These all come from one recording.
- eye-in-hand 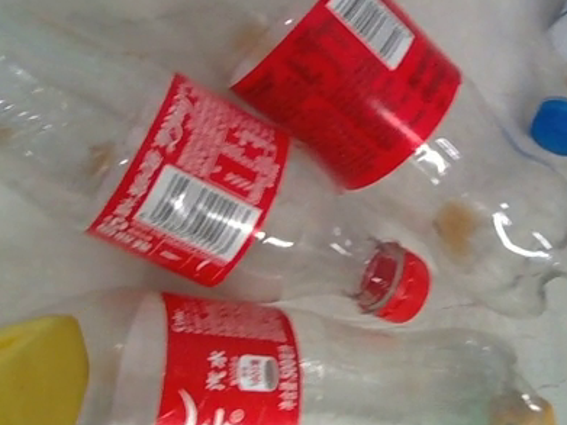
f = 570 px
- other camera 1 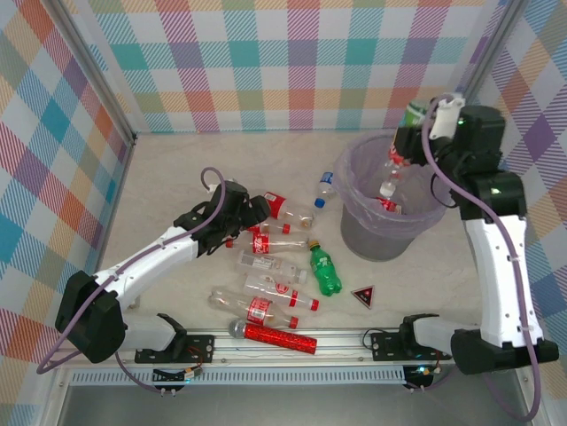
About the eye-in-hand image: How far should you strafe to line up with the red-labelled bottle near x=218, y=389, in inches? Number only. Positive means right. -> -1.3
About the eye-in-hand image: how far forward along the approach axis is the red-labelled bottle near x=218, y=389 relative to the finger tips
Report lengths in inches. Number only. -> 1.9
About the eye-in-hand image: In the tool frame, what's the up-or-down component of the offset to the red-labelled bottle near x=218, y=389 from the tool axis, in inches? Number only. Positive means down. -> 2.7
